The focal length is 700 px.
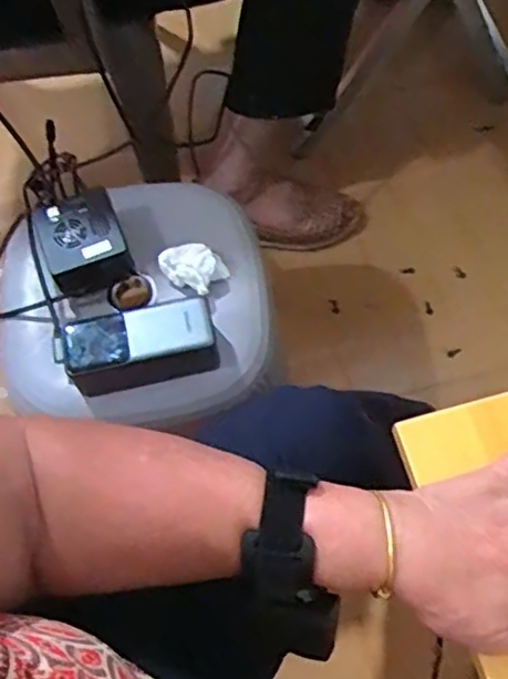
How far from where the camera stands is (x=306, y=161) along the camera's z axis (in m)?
1.009

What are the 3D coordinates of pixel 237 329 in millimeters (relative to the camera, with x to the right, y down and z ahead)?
(-15, -9, 645)

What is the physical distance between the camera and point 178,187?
0.690 metres

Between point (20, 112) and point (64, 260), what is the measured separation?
14.87 inches

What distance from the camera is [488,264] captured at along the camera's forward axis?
3.236 feet

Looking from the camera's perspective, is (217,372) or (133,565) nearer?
(133,565)

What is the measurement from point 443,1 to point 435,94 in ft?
0.449

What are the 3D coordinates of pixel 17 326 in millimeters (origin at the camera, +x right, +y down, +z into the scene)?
(-214, -12, 637)

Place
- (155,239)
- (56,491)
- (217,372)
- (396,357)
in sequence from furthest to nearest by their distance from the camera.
1. (396,357)
2. (155,239)
3. (217,372)
4. (56,491)

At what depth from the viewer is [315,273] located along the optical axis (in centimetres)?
95.2

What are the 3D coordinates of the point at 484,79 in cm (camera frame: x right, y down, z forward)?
(34.2, -38.6, 103.4)

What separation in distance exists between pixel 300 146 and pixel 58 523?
0.777m

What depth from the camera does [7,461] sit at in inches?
12.60

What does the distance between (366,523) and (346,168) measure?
0.812 m

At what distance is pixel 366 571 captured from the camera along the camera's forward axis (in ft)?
1.081

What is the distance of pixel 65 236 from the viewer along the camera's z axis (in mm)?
617

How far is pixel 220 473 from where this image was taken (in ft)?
1.095

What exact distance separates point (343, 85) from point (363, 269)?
24.9 centimetres

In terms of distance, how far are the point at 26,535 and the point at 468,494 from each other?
220mm

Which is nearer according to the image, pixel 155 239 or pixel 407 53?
pixel 155 239

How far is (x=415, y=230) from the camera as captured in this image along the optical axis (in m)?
0.968

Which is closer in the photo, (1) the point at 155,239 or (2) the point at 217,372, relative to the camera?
(2) the point at 217,372

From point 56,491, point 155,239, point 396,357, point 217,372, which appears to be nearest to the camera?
point 56,491
